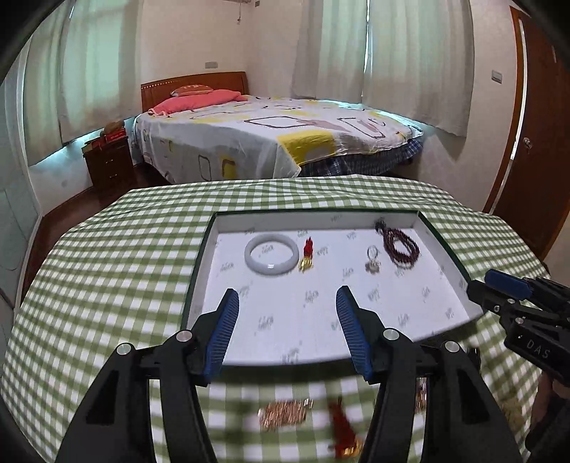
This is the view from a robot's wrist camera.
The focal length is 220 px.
How far off is the surface at (x=299, y=311) from whoever took this picture? roughly 22.0 cm
What is the distance between the surface at (x=114, y=206) and the surface at (x=341, y=302), measured point to point? roughly 57.3 cm
How far back from the surface at (x=341, y=302) is the surface at (x=114, y=206) along the optical axis? roughly 31.1 cm
Do you think the surface at (x=456, y=172) or the surface at (x=129, y=183) is closer to the camera? the surface at (x=456, y=172)
Find the distance between the surface at (x=200, y=99) and the camera. roughly 162.8 cm
